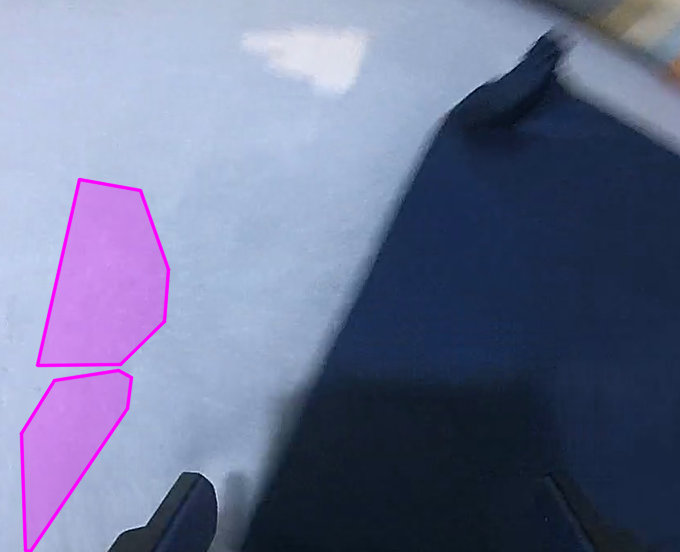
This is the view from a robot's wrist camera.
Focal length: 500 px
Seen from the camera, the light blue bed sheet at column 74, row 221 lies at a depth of 18 centimetres.
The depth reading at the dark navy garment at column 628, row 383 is 16 centimetres.
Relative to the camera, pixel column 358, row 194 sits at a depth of 22 centimetres.
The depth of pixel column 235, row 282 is 18 centimetres.
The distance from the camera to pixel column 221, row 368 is 16 centimetres.
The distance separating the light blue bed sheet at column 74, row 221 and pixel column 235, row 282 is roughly 7 centimetres.
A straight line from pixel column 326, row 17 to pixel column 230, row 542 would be 33 centimetres long.
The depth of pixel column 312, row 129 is 24 centimetres.
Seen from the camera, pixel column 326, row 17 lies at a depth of 32 centimetres.
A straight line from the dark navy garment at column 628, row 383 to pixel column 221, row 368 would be 15 centimetres long.
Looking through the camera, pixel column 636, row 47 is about 43 centimetres away.
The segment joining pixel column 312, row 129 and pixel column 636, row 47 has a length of 42 centimetres.
